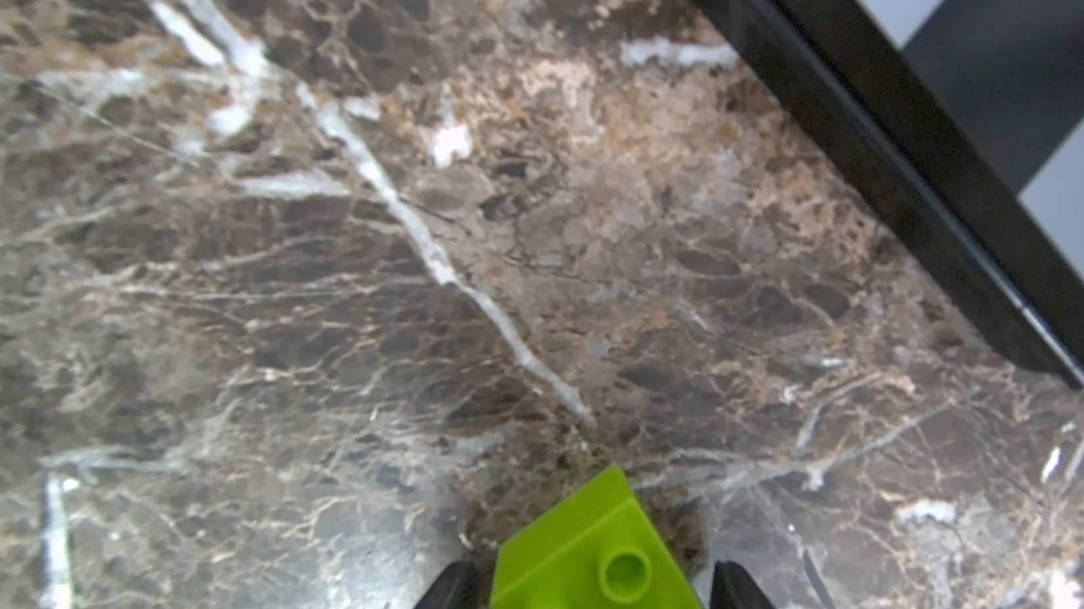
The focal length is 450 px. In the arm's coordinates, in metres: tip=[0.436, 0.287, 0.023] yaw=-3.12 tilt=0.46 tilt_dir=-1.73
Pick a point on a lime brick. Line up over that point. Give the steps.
Lime brick: at (599, 600)
Where the gripper would land: (592, 580)
Offset right in the image: about 0.001 m
Offset up in the image: about 0.004 m
Image right, in the arm's axes = (cos(yaw), sin(yaw)) = (cos(-3.12), sin(-3.12)) = (-1.000, -0.022)
Image up, in the arm's axes = (-sin(yaw), cos(yaw)) = (0.022, -1.000)
Move = offset right * image right + offset up * image up = 0.001 * (-1.000, -0.022) + 0.004 * (0.022, -1.000) = (-0.001, -0.004) m
Target = tip + move = (0.436, 0.287) + (-0.001, -0.004) = (0.435, 0.283) m
Distance to move = sqrt((-0.001)^2 + (-0.004)^2) = 0.004 m
Lined up to begin with (within 0.02 m)? 0.004 < 0.02, so yes
